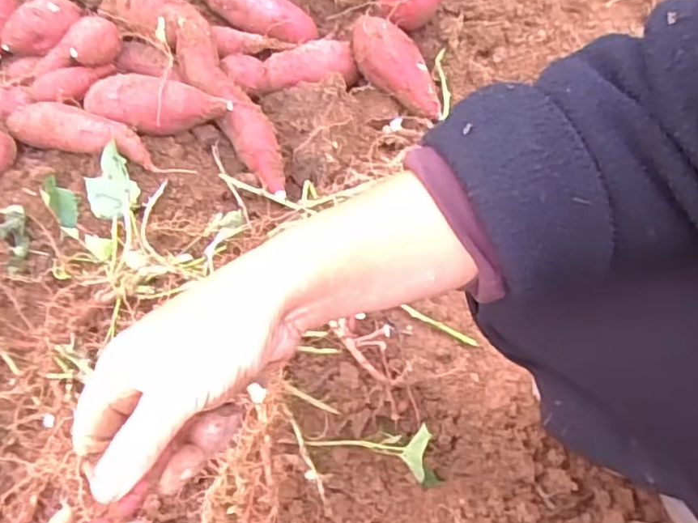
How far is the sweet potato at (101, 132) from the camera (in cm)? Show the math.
Edge pixels: (10, 133), (194, 171)
True size ≈ 22.3 cm
Apparent size = sqrt((194 - 10)^2 + (171 - 133)^2) = 188 px
Focal length ≈ 610 px
Distance from the camera = focal length * true size / apparent size = 610 * 22.3 / 188 = 72.4 cm
